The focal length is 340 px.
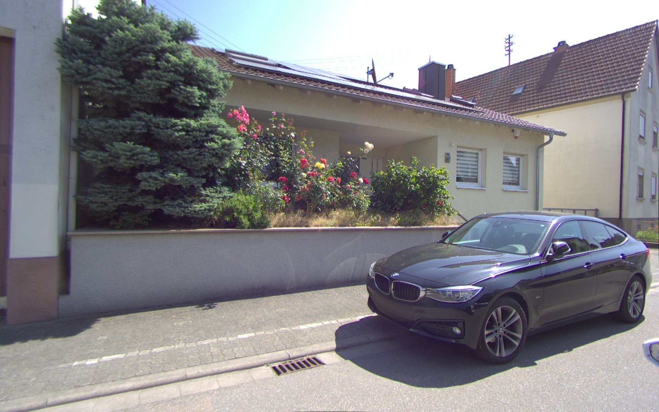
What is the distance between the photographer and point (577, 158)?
16442 millimetres

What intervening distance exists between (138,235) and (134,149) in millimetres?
1177

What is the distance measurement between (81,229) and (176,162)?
1580mm

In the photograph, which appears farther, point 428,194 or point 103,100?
point 428,194

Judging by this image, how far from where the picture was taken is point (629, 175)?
15702 millimetres

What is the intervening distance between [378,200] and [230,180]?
12.1 feet

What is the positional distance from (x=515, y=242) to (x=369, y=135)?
727cm

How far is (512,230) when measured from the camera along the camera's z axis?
4.67 metres

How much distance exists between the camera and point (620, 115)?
15.2 m

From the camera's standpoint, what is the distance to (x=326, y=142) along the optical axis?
408 inches

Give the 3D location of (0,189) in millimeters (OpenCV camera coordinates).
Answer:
(-4170, -230, 4246)

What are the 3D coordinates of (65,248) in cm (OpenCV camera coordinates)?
(-342, 49, 433)

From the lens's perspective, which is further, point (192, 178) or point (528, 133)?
point (528, 133)

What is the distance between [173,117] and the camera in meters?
5.18

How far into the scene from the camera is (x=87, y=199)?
4536 mm

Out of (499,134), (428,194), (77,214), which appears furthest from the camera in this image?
(499,134)

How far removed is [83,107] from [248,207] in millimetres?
3007

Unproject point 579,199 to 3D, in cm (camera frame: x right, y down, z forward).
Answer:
(1201, -43, 1641)

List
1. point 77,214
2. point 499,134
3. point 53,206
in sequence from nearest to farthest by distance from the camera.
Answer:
point 53,206 < point 77,214 < point 499,134

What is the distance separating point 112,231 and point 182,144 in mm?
1518

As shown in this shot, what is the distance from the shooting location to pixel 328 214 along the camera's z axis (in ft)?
23.3

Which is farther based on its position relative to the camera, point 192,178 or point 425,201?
point 425,201

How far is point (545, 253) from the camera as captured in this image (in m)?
3.89
